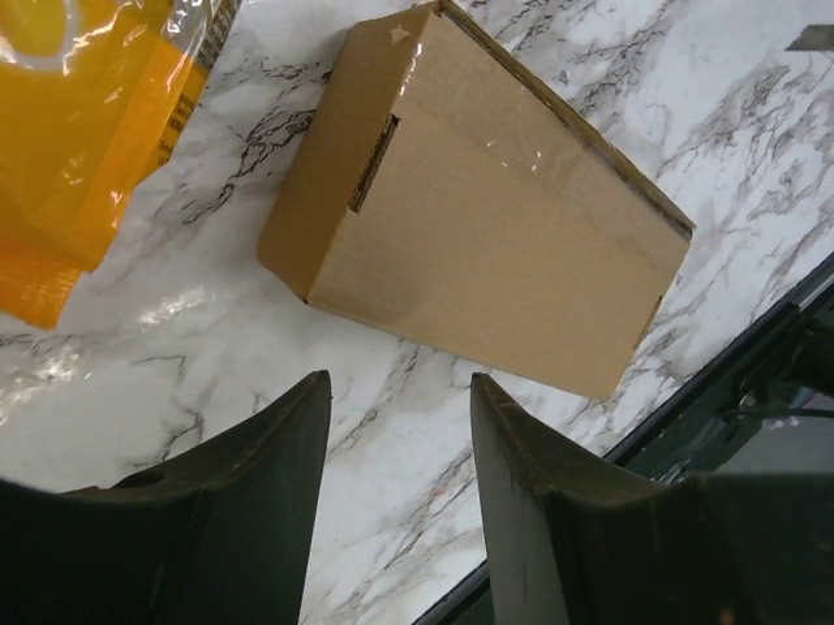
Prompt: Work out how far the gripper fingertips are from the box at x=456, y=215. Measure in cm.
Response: Close to 6.0 cm.

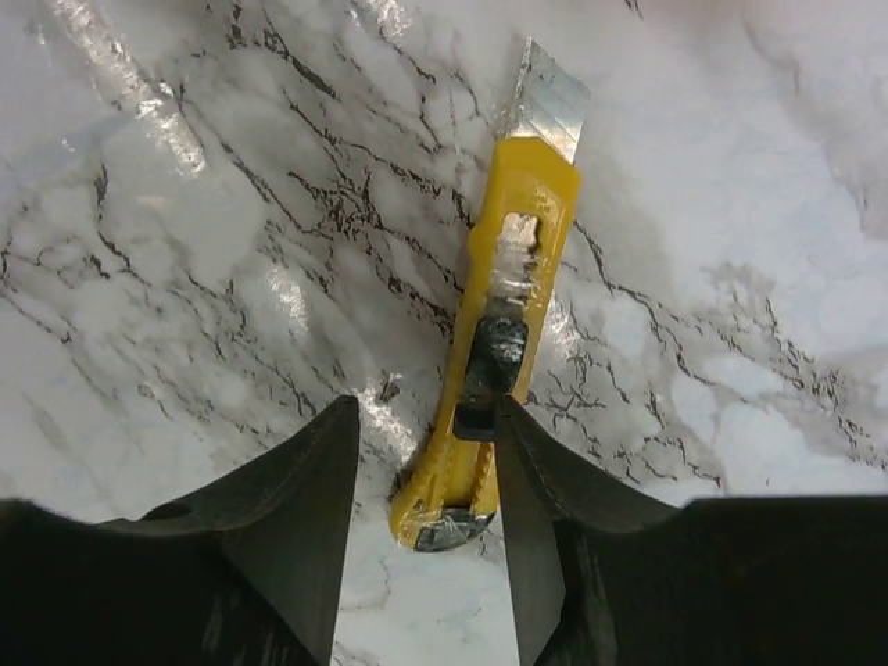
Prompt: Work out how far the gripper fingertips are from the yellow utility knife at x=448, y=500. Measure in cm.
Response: Close to 4.0 cm.

